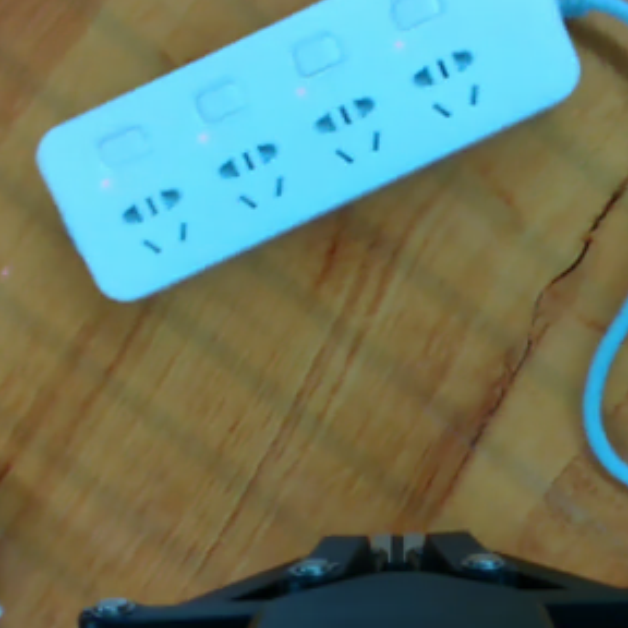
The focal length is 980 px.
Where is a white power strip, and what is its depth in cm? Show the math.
Position in the image: (310, 121)
Edge pixels: (276, 23), (359, 196)
Size in the image = √((359 - 276)² + (196 - 23)²) = 192 px
Actual size ≈ 7.4 cm
Depth = focal length · actual size / size in the image = 980 · 7.4 / 192 = 37.8 cm
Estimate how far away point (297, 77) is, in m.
0.385
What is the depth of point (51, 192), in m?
0.419
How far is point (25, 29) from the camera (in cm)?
41.3
